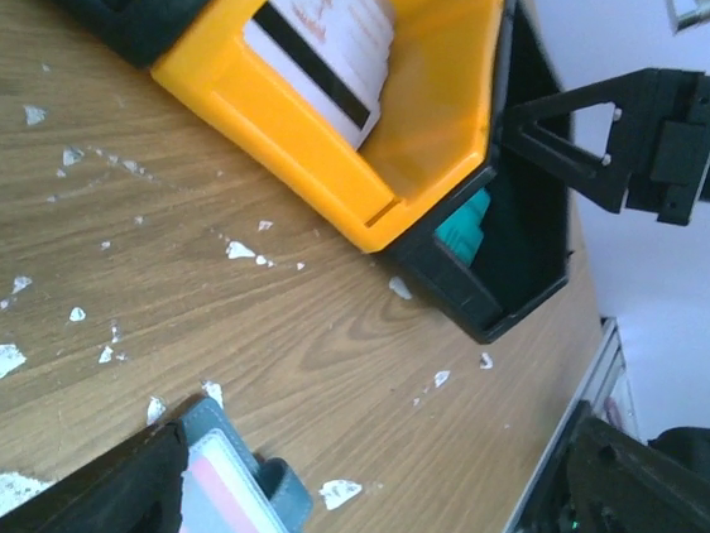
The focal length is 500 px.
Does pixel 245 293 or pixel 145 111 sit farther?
pixel 245 293

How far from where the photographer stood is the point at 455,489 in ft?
1.04

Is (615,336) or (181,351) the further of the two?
(615,336)

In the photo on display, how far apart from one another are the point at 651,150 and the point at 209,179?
0.643ft

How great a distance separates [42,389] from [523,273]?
0.26 m

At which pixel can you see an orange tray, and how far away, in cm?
[298, 143], 18.7 cm

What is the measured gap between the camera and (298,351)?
0.23 m

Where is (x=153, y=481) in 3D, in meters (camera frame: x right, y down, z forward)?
(-0.034, 0.036, 0.083)

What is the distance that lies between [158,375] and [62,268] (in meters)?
0.05

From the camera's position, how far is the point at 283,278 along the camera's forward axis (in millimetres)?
226

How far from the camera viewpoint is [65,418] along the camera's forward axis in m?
0.15

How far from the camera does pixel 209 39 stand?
0.503 ft

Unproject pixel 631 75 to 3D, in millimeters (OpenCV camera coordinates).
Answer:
(124, -86, 218)

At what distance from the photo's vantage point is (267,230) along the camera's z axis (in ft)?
0.73

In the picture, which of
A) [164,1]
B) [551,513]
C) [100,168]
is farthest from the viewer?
[551,513]

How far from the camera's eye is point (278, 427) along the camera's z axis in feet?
0.70

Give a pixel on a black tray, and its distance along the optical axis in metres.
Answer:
(469, 299), 0.278 metres

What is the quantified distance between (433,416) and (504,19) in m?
0.23

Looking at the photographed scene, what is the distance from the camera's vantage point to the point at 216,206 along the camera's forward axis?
0.20m
